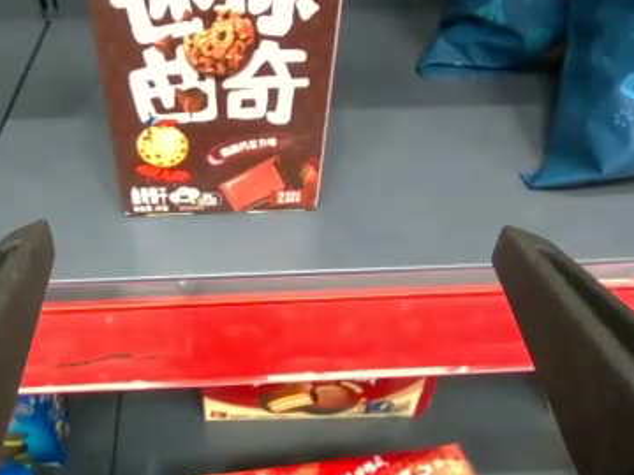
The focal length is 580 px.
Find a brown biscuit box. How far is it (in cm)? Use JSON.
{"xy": [213, 13], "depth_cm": 22.0}
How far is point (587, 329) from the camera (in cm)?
9.3
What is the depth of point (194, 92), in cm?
24.2
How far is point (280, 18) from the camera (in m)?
0.226
